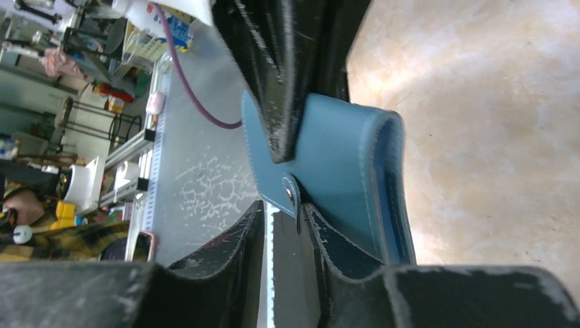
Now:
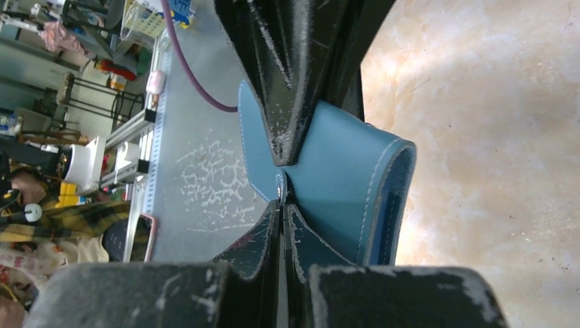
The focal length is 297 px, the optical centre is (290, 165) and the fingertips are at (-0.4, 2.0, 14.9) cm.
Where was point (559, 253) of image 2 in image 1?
[532, 247]
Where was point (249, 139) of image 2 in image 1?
[253, 146]
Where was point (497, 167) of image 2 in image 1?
[474, 172]
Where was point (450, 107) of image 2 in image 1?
[430, 118]
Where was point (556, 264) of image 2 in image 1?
[530, 257]
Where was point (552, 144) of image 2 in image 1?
[521, 149]
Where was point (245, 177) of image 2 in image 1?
[243, 190]
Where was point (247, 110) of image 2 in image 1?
[249, 120]
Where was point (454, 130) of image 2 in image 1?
[434, 139]
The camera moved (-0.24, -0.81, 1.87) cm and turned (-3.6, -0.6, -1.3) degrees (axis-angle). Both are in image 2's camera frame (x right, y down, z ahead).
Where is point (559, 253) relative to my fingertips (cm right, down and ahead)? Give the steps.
Match in image 1: (532, 247)
Lens distortion: small
With the camera's turn undone = (532, 247) rotated by (3.6, 0.6, 1.3) degrees = (532, 233)
Shift in x = 532 − 559 = -27 px
Pixels from centre = 532 − 290 = 242 px
Depth = (focal length × move right − pixels from centre × move ahead) ÷ shift = (297 × (-0.24) − 242 × 1.87) ÷ (-27) = (-71.28 − 452.54) ÷ (-27) = -523.82 ÷ (-27) = 19.4 cm
Right of the camera ≈ 17.9 cm
Down from the camera ≈ 5.8 cm
From the fingertips = (right, down, depth) − fingertips = (17.9, 5.8, 19.4) − (-0.4, 2.0, 14.9) = (18.3, 3.8, 4.5) cm
Between the fingers? no
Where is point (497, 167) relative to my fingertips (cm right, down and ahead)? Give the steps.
Match in image 1: (474, 172)
Lens distortion: small
With the camera's turn undone = (474, 172) rotated by (3.6, 0.6, 1.3) degrees = (478, 158)
Shift in x = 478 − 497 = -19 px
Pixels from centre = 478 − 290 = 188 px
Depth = (focal length × move right − pixels from centre × move ahead) ÷ shift = (297 × (-0.24) − 188 × 1.87) ÷ (-19) = (-71.28 − 351.56) ÷ (-19) = -422.84 ÷ (-19) = 22.3 cm
Right of the camera ≈ 15.8 cm
Down from the camera ≈ 0.1 cm
From the fingertips = (right, down, depth) − fingertips = (15.8, 0.1, 22.3) − (-0.4, 2.0, 14.9) = (16.2, -1.9, 7.4) cm
Between the fingers? no
